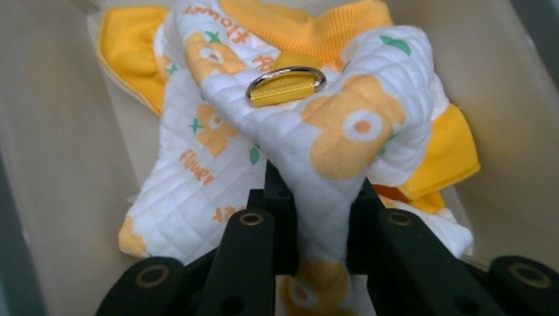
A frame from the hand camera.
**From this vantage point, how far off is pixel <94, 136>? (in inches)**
5.6

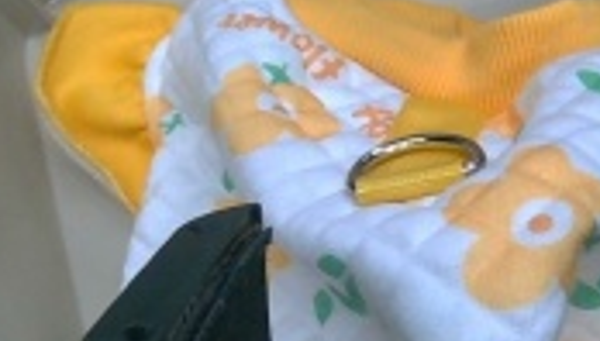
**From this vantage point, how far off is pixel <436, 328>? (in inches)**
4.1

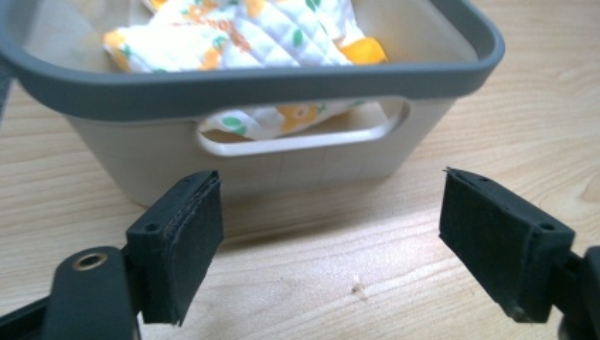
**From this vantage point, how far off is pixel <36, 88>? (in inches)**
3.4

